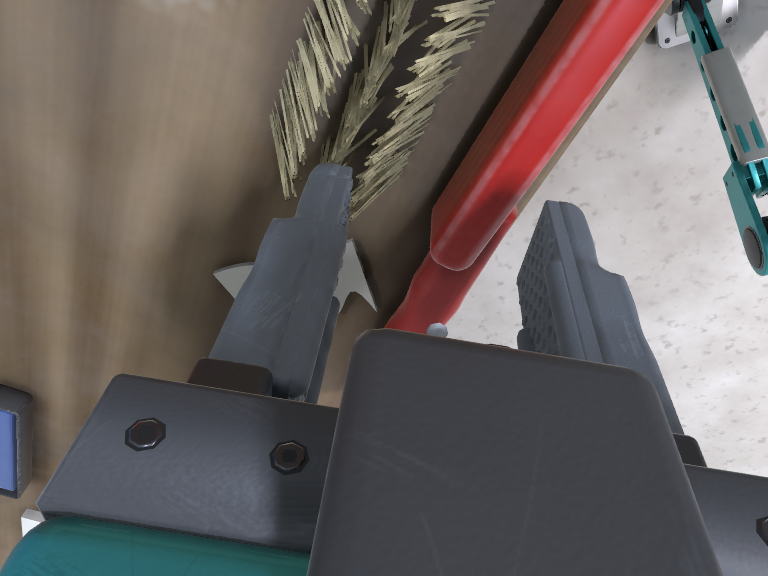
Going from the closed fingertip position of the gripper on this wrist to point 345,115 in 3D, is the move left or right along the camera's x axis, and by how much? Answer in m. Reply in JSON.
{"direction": "left", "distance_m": 0.029}

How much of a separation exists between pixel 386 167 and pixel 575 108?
0.066 meters

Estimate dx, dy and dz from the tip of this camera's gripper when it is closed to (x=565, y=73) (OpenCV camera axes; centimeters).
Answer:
(3.5, -4.2, -0.2)

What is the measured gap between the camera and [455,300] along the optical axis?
0.717 ft

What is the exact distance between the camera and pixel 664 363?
1.364m

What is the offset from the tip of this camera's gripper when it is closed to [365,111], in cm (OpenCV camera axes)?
(-2.2, -4.2, 3.1)

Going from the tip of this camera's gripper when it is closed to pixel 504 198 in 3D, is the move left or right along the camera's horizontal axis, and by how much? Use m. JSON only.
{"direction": "right", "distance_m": 0.023}

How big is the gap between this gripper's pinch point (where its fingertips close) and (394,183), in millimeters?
70

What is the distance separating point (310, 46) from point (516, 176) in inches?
3.17

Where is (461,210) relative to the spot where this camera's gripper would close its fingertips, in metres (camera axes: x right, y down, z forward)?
(0.010, -0.009, 0.031)

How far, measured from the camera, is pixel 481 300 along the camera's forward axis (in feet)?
4.241

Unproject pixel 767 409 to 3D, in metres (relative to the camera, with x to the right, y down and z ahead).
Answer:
(0.986, 0.312, 1.432)

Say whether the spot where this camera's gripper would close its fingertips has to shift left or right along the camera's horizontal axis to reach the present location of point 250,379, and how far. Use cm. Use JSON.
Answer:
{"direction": "left", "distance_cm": 3.6}

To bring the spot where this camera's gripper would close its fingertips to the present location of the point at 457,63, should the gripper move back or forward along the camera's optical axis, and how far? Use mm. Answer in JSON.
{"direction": "forward", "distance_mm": 33}

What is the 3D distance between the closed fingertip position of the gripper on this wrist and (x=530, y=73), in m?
0.059

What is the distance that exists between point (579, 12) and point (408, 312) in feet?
0.402

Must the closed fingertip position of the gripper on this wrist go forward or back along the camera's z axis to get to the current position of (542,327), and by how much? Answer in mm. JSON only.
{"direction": "back", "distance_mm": 27}

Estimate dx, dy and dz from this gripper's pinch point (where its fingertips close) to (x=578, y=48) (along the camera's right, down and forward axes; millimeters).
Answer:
(37, -47, -6)

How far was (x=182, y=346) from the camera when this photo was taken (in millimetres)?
294

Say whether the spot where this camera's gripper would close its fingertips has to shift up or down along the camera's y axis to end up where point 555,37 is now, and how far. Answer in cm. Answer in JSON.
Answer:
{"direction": "up", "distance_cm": 5.6}
